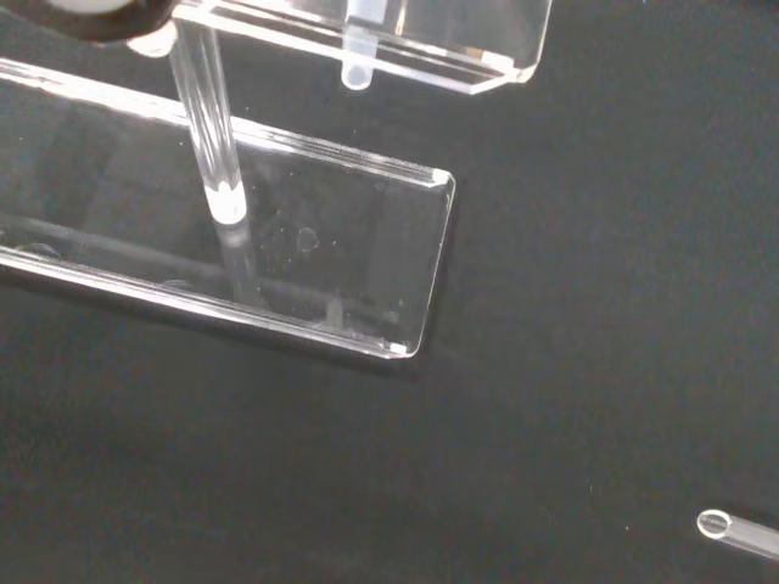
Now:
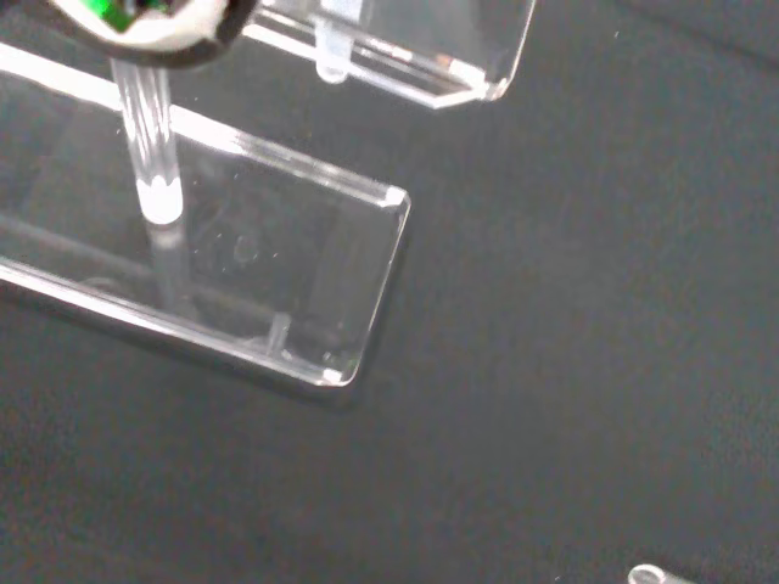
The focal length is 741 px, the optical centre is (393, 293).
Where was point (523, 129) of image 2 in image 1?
[559, 103]
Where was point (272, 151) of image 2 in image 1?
[322, 146]
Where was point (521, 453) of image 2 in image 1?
[580, 411]
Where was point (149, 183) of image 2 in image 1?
[215, 188]
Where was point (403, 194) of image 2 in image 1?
[448, 174]
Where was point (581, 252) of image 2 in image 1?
[624, 216]
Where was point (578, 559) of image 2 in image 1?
[643, 506]
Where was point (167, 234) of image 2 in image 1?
[235, 233]
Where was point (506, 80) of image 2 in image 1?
[534, 64]
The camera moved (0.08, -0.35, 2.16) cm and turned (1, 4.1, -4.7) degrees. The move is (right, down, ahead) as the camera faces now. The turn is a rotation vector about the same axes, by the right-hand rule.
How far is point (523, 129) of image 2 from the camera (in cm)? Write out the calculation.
In image 1: (559, 103)
Lens distortion: small
Corrected for the turn = (559, 103) rotated by (-1, -4.1, 4.7) degrees = (518, 131)
Shift in x = 518 - 523 = -5 px, too small to triangulate
Depth by eye ~ 38.4 cm
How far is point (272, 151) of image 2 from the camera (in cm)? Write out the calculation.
In image 1: (322, 146)
Lens distortion: small
Corrected for the turn = (322, 146) rotated by (-1, -4.1, 4.7) degrees = (280, 151)
Shift in x = 280 - 272 = 8 px, too small to triangulate
Depth by eye ~ 34.8 cm
